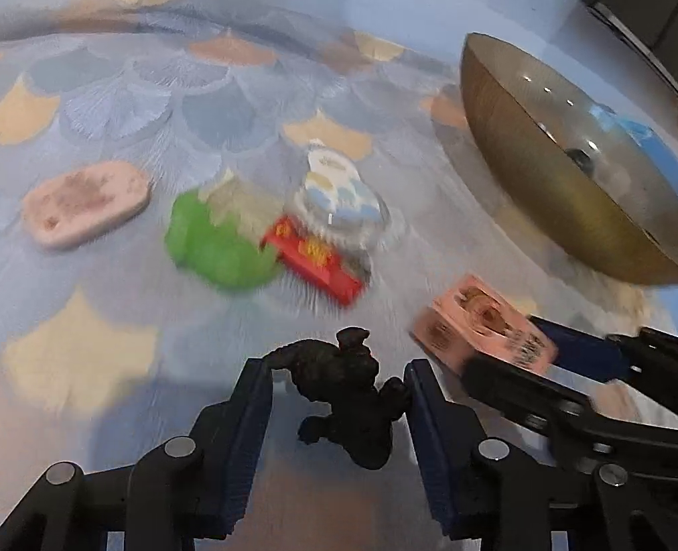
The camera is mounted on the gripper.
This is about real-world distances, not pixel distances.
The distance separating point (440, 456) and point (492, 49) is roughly 33 cm.
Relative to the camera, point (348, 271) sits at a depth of 17 cm.
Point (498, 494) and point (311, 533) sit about 7 cm from each other.
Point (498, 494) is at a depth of 6 cm.
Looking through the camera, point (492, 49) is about 29 cm away.
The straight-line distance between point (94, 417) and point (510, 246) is 24 cm.
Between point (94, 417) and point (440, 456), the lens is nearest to point (440, 456).
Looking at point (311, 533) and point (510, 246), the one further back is point (510, 246).
